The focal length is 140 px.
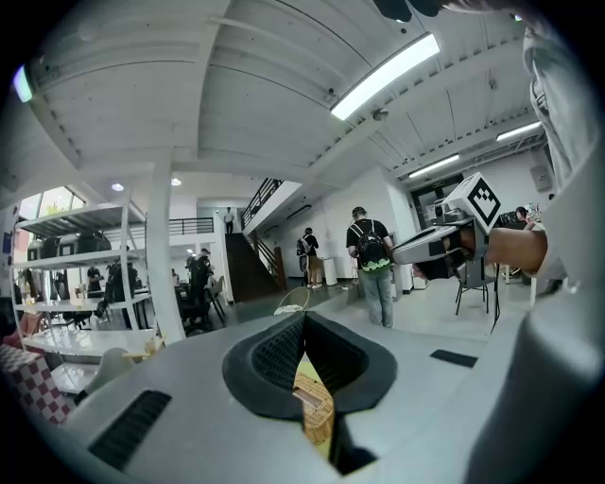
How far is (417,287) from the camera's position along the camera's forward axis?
2.46m

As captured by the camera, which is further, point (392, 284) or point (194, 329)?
point (392, 284)

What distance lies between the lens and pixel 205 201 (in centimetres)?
648.6

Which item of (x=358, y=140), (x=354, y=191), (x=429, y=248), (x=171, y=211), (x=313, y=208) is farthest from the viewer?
(x=171, y=211)

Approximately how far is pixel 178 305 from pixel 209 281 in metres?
0.74

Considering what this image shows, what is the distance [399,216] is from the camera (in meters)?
2.74

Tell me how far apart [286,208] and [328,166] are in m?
2.23

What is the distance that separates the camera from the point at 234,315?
7.641ft

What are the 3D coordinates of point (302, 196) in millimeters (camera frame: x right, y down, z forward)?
(32, -1259, 3976)

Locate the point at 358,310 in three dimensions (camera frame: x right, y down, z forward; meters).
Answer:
(1.060, 1.316, 2.408)

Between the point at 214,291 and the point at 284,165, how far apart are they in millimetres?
2473

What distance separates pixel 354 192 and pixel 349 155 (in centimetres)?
104.6

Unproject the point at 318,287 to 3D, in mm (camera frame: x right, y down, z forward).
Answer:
(421, 1240, 3588)

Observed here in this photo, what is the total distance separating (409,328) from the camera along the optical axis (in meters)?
1.42

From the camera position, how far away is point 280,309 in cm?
188.2

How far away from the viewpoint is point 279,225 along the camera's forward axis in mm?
6039

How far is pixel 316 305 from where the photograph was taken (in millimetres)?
2417

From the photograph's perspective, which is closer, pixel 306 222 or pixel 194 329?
pixel 194 329

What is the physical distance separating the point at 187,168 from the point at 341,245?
367.1 cm

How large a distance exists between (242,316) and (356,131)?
3.53 m

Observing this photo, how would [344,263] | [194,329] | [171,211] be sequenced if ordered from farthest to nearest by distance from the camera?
[171,211] → [344,263] → [194,329]

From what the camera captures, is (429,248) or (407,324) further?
(407,324)

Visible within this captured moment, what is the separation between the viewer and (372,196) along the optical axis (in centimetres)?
293.2
